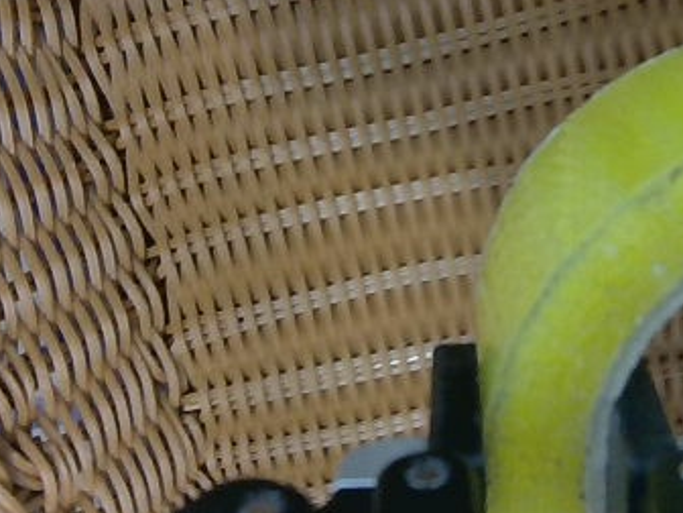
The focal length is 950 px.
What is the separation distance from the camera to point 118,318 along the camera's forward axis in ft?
0.87

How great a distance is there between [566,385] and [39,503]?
16.3cm

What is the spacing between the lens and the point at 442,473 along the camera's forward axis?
0.11 m

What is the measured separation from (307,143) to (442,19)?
0.161 ft

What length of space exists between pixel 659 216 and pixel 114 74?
0.18m

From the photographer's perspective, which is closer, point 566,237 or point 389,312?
point 566,237

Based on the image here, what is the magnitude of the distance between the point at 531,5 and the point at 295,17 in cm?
6.2

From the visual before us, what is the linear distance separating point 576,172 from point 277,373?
161mm

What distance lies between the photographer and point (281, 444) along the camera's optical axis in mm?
288

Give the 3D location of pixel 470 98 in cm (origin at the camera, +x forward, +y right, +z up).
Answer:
(25.2, 3.4, 4.2)

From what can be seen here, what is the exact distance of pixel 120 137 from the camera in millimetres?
263

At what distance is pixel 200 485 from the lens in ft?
0.96

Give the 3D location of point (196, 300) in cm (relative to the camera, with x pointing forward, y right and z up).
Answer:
(27.6, -4.0, -1.2)

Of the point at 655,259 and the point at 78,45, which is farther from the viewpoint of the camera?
the point at 78,45

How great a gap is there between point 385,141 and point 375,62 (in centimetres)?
2.2

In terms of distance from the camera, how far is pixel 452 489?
0.362ft

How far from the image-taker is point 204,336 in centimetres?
27.9

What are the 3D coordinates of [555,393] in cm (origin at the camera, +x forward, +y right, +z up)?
(12.6, 2.8, -1.8)

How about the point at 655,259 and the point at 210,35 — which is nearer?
the point at 655,259

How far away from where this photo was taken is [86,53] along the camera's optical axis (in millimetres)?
254

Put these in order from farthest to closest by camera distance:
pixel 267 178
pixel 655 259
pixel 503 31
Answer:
pixel 267 178
pixel 503 31
pixel 655 259

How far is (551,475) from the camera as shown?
130 mm

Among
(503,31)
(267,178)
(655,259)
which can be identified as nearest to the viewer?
(655,259)
